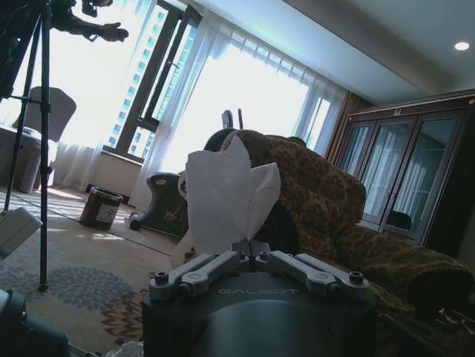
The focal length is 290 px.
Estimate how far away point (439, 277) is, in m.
1.153
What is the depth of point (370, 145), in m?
3.210
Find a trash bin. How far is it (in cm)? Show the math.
Position in the image: (102, 204)
Opposite edges: (86, 203), (115, 214)
Apparent span = √((115 − 86)² + (214 − 203)²) = 31 px
Physical span ≈ 20.5 cm
Distance from the camera = focal length × physical span / apparent span = 290 × 20.5 / 31 = 191.8 cm
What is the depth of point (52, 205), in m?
2.161
